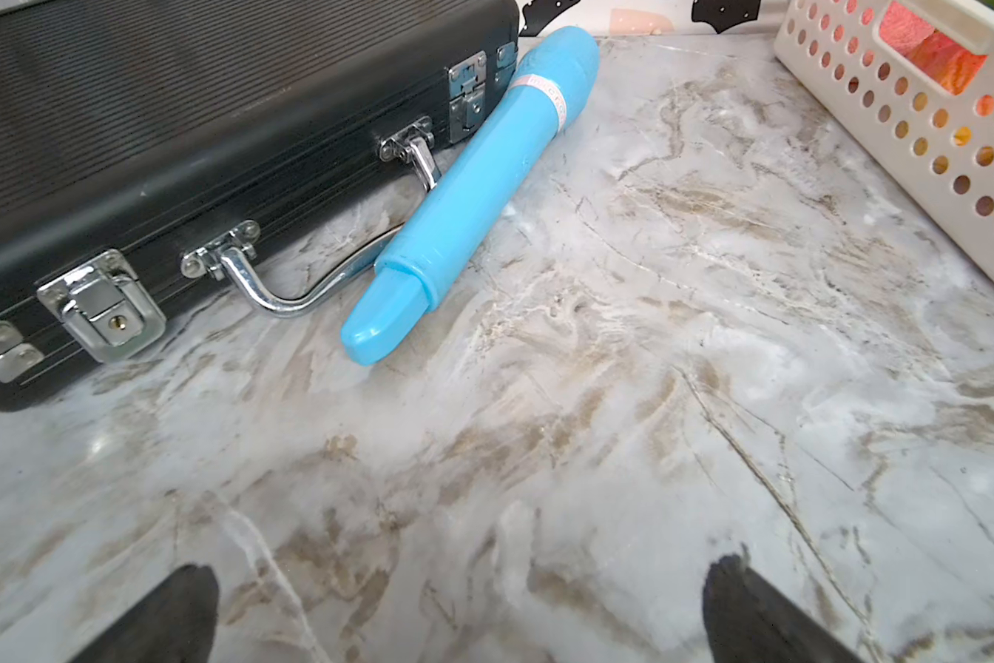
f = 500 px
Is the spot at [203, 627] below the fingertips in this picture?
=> yes
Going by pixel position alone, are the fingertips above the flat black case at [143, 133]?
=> no
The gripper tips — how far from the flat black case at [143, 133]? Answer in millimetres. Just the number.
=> 195
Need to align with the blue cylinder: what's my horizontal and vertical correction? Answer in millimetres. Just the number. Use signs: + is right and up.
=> +6, +29
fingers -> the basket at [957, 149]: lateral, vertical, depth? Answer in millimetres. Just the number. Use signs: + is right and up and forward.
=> +236, +43, +181
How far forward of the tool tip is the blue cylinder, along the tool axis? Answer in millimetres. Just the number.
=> 162
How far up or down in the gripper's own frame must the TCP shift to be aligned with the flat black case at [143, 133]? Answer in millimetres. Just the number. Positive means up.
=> +55
